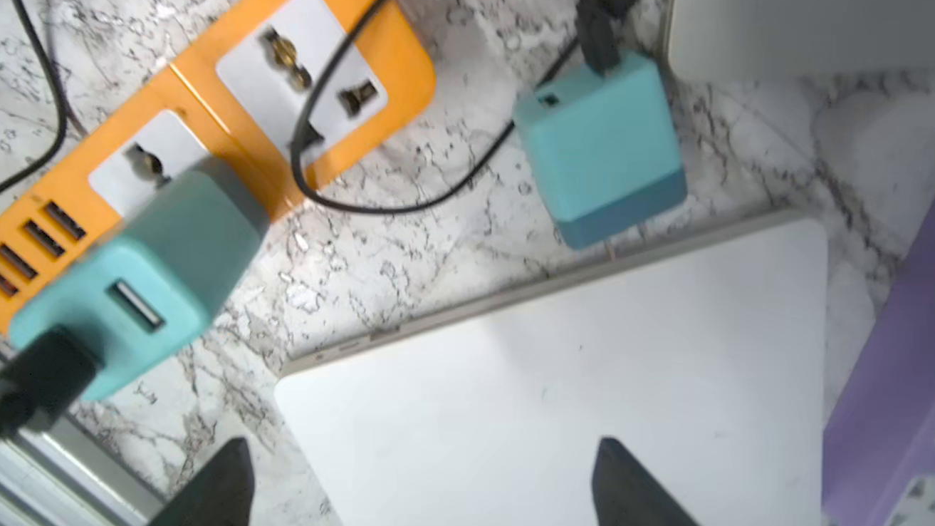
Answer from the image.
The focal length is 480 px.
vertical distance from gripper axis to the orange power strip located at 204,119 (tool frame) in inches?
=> up 1.9 inches
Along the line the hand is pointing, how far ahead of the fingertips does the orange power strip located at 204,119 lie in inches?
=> 2.4 inches
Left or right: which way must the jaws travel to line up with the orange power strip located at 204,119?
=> left
